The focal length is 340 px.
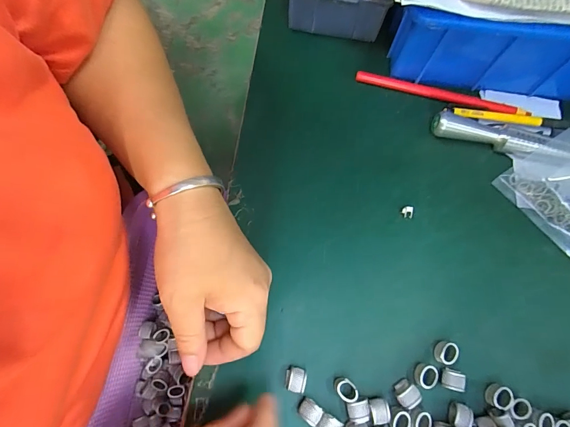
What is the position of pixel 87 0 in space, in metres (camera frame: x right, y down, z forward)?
(-0.107, -0.115, 0.184)

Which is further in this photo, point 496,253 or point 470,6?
point 496,253

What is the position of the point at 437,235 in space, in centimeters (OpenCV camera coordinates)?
(13.0, 1.9, 28.9)

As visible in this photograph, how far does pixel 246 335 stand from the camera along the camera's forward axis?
0.211m

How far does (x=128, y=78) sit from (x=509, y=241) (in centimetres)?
32.4

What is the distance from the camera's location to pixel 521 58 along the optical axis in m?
0.282

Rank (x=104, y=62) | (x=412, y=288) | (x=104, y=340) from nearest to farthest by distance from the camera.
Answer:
(x=104, y=62)
(x=104, y=340)
(x=412, y=288)

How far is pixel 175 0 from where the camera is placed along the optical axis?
137.5cm

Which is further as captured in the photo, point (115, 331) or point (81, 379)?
point (115, 331)

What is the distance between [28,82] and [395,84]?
285 millimetres

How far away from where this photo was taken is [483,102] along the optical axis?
0.320m

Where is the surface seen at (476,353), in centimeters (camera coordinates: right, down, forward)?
(15.0, 11.0, 26.5)

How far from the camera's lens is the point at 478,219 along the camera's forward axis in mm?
296

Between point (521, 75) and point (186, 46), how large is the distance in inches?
47.79

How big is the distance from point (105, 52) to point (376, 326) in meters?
0.277

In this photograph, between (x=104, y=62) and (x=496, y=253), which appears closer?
(x=104, y=62)

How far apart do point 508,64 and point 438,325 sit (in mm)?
230

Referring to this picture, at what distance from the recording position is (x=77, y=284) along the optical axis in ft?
0.637

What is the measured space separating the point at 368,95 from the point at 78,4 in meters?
0.243

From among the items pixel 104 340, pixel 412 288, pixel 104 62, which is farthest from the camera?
pixel 412 288

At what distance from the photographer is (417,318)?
27.2 cm

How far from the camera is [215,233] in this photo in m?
0.202

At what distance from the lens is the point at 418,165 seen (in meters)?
0.304
